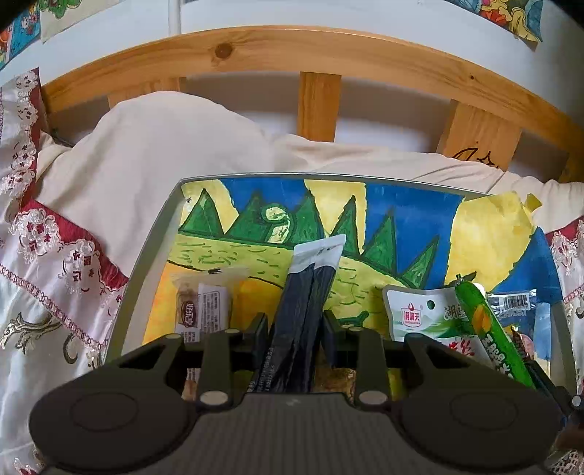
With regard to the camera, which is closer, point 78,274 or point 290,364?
point 290,364

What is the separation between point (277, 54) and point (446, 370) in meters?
0.30

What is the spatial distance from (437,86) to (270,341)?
308 mm

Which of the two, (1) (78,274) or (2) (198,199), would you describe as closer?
(1) (78,274)

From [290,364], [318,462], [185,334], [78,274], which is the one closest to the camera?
[318,462]

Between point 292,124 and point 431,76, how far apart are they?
17.9 centimetres

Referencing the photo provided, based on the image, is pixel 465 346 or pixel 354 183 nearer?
pixel 465 346

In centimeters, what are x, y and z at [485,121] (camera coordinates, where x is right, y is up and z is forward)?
(24.2, 16.8, 24.9)

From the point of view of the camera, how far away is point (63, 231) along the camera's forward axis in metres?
0.19

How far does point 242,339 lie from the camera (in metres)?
0.11

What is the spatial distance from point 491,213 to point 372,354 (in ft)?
0.73

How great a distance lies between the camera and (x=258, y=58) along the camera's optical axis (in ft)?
0.77

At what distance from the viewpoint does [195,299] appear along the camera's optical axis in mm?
170

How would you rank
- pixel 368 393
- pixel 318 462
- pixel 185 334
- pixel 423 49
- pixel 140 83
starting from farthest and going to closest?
pixel 140 83 → pixel 423 49 → pixel 185 334 → pixel 368 393 → pixel 318 462

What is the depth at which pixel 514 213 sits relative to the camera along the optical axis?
0.657 feet

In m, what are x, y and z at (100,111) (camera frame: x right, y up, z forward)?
(-0.283, 0.207, 0.277)

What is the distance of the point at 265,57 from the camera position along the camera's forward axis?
23.4 cm

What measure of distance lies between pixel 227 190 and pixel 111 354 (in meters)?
0.17

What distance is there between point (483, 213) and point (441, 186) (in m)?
0.05

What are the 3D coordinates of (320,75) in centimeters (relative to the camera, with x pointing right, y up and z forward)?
(2.8, 19.4, 24.7)

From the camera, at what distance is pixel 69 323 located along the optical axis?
166 mm

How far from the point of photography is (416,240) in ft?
0.73

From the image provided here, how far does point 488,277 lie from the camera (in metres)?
0.20
